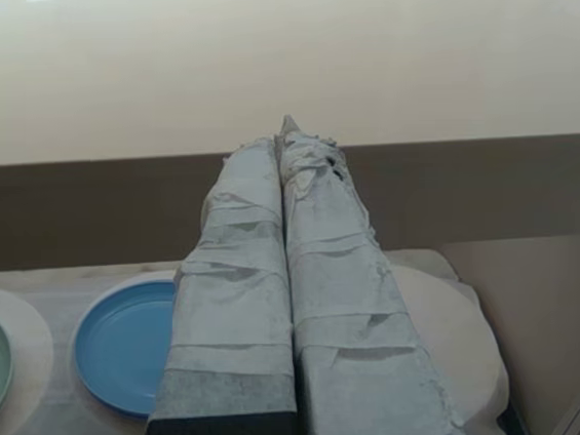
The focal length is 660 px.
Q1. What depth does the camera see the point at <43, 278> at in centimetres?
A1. Roughly 84.3 cm.

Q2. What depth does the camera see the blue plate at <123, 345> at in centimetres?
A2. Roughly 76.1 cm.

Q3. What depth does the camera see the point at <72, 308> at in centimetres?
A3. Roughly 80.2 cm.

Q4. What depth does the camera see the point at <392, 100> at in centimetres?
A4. Roughly 43.4 cm.

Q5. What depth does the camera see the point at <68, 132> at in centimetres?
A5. Roughly 38.7 cm.

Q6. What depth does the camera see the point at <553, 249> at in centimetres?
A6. Roughly 69.3 cm.

